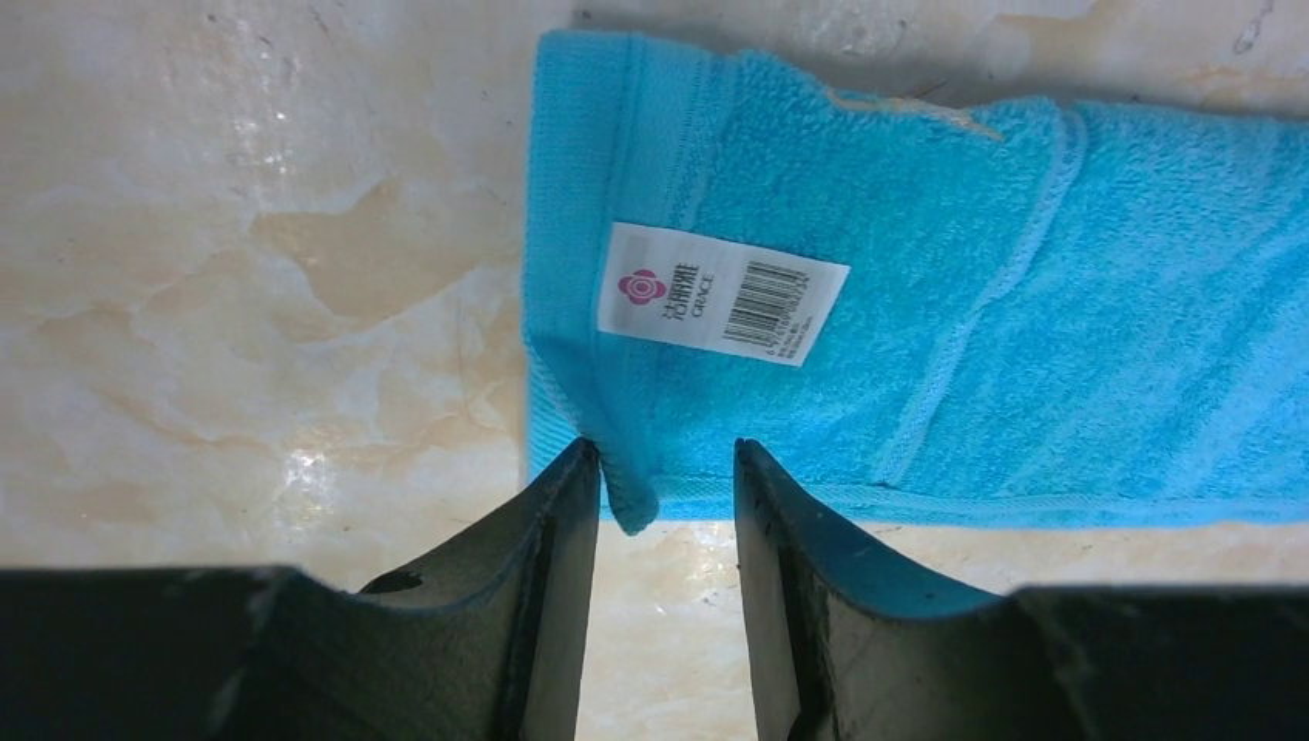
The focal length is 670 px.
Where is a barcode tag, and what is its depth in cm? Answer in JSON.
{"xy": [696, 292], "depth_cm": 14.3}
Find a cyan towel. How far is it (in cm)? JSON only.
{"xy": [1051, 378], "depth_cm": 17.4}
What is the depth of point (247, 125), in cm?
12.0
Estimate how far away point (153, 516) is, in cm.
16.8
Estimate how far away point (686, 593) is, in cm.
21.7
